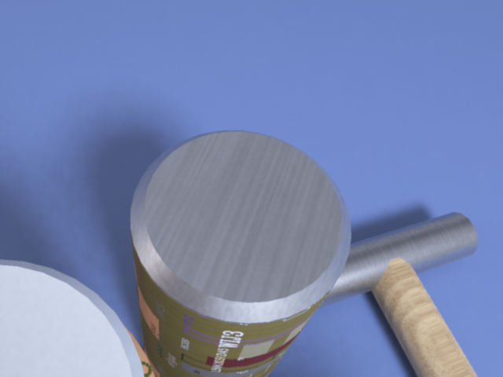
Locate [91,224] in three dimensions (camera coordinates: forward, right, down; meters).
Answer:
(0.266, -0.087, 0.020)

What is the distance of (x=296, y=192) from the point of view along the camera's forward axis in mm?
148

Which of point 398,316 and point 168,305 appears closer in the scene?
point 168,305

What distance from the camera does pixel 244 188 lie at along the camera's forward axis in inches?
5.72

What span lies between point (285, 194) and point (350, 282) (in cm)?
11.4

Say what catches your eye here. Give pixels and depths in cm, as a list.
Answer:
- can [233,252]: 13.3 cm

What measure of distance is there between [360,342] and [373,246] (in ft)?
0.164

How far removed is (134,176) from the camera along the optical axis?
28.8 centimetres

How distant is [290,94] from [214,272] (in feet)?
0.780

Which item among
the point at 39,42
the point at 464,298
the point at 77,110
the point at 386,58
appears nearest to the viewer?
the point at 464,298

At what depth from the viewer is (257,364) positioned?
16.7cm

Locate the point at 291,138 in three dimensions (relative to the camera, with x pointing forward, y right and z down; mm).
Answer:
(323, 26, -33)

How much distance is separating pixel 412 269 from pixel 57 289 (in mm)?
205

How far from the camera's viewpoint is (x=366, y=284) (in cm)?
24.8

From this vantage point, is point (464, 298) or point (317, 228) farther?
point (464, 298)

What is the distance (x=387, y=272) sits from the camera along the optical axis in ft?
0.820

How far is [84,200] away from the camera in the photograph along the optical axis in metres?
0.274

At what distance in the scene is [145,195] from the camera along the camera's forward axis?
0.456 ft
